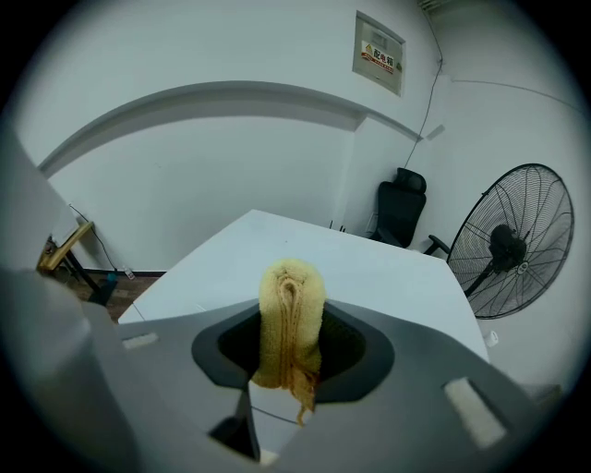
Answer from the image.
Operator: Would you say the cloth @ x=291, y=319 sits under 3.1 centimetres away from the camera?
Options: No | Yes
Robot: No
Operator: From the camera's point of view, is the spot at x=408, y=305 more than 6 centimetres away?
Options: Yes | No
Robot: Yes
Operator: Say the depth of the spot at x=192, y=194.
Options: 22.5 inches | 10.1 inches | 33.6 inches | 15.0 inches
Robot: 33.6 inches
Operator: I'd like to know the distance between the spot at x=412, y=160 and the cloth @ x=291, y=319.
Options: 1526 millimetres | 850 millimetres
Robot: 1526 millimetres
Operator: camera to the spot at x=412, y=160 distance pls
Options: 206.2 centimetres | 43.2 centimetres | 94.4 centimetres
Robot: 94.4 centimetres
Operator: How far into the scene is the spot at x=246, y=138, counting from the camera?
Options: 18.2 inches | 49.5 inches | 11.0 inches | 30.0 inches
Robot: 30.0 inches
